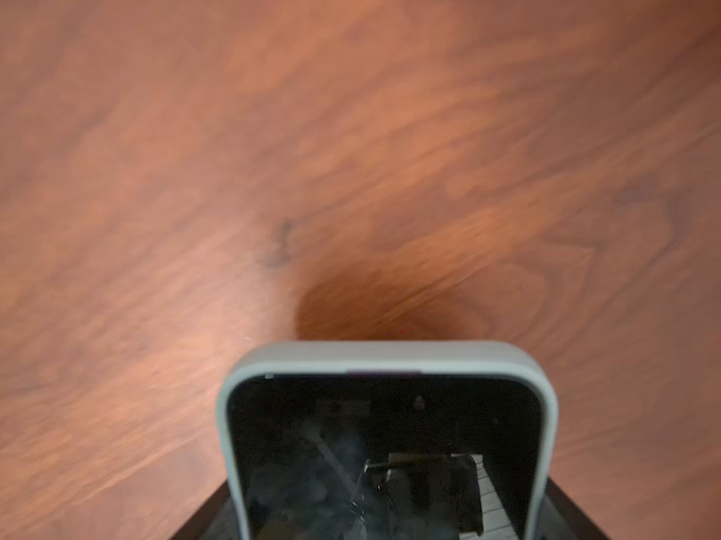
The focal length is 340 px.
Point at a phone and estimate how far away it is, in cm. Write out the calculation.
Position in the image: (389, 445)
Opposite edges: (226, 463), (549, 463)
Span in the image = 549 - 226 = 323 px
Physical span ≈ 7.4 cm
Distance from the camera = focal length * physical span / span in the image = 340 * 7.4 / 323 = 7.8 cm
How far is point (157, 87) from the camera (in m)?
0.087
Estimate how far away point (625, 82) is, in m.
0.089
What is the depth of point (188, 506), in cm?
12.6
